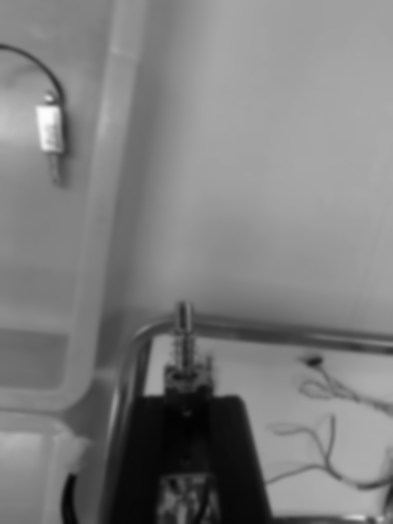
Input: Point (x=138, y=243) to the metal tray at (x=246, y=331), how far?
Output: roughly 12.2 cm
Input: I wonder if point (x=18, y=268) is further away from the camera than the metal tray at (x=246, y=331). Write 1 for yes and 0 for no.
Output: 0
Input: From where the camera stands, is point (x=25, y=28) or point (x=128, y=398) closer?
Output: Going with point (x=25, y=28).
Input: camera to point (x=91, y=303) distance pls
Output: Roughly 19.2 cm from the viewpoint.
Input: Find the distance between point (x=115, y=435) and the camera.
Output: Somewhere near 26.1 cm.
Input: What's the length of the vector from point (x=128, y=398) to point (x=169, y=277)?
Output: ~10.5 cm
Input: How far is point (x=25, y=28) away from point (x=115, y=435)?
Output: The distance is about 30.4 cm.
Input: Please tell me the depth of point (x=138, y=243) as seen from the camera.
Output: It's roughly 25.5 cm from the lens.
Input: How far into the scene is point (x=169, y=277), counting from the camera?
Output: 26.5 cm.
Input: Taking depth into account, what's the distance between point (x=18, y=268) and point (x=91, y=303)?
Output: About 9.1 cm.
